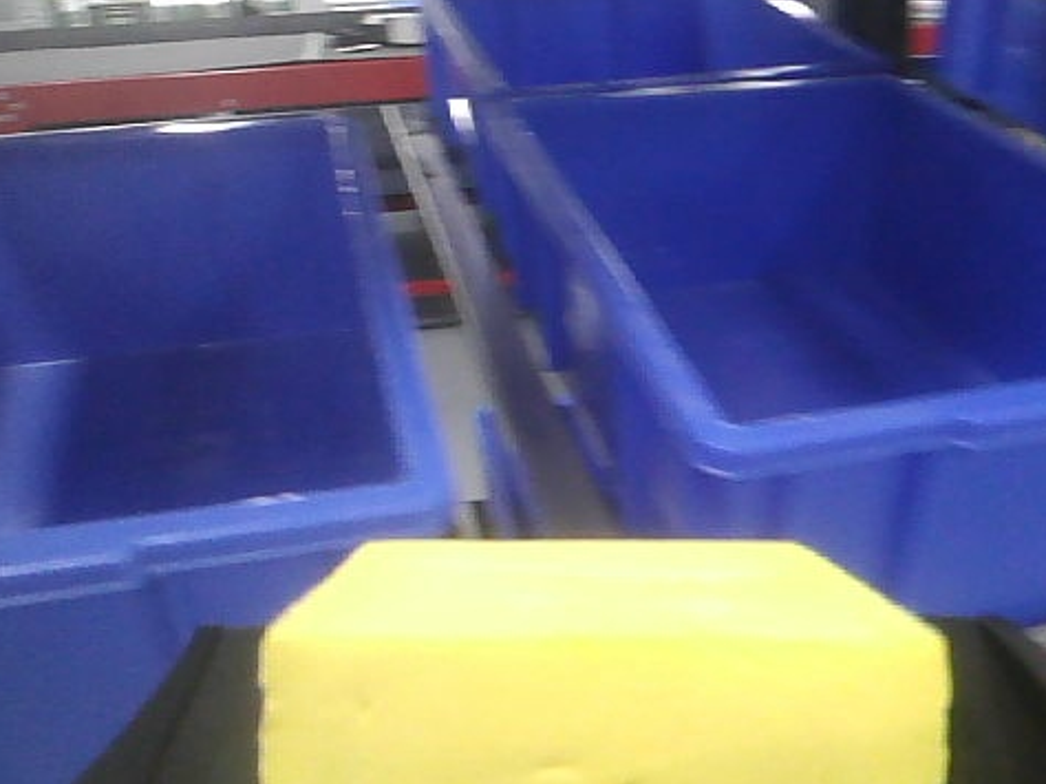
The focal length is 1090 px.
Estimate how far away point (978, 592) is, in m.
0.574
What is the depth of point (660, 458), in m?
0.548
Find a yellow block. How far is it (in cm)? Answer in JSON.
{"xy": [548, 754], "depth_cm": 8.0}
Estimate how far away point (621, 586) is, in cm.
9.0
